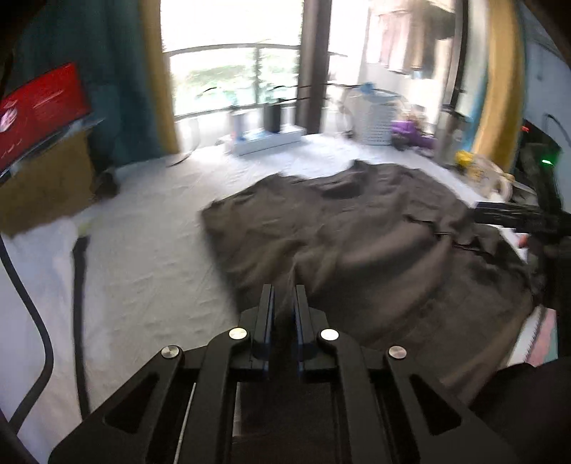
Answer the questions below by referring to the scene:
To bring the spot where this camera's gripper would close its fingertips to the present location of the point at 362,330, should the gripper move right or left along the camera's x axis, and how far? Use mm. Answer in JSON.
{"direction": "right", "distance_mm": 68}

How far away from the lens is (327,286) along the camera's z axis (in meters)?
0.19

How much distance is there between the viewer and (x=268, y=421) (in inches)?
4.22

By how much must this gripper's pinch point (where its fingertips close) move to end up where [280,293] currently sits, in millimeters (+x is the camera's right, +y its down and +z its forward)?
(-2, 12, 44)

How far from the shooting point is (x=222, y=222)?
23.7cm

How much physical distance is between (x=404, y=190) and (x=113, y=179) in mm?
531

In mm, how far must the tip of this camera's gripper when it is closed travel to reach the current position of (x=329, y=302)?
75

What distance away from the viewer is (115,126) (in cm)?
31.3

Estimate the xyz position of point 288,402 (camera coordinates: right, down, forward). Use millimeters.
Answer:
(3, 114, 118)

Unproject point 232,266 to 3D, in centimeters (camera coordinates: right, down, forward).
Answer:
(-4.7, 2.8, 19.6)

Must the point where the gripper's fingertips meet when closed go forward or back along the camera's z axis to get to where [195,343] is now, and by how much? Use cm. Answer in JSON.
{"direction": "forward", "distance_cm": 2.4}

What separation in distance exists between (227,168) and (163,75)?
23.2 centimetres

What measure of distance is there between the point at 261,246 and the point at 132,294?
0.477ft

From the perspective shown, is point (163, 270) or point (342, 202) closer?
point (163, 270)

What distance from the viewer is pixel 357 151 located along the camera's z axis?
18.48 inches

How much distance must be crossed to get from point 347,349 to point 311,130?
61.4 cm

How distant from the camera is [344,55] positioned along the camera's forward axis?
1.68 metres

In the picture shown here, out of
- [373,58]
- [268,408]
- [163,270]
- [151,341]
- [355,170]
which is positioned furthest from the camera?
[373,58]

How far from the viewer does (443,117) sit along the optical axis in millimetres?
384

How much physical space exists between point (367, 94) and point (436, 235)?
381mm

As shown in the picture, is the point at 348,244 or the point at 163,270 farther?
the point at 348,244

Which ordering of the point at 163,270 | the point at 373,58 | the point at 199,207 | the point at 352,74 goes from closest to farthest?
the point at 163,270
the point at 199,207
the point at 373,58
the point at 352,74

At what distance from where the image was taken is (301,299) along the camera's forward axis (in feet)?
0.32

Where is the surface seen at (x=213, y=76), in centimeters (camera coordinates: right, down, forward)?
(-60.3, -136.3, 144.0)

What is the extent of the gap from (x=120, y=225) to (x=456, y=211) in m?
0.52

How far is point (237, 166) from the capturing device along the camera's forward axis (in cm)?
38.1

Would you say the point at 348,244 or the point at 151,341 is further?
the point at 348,244
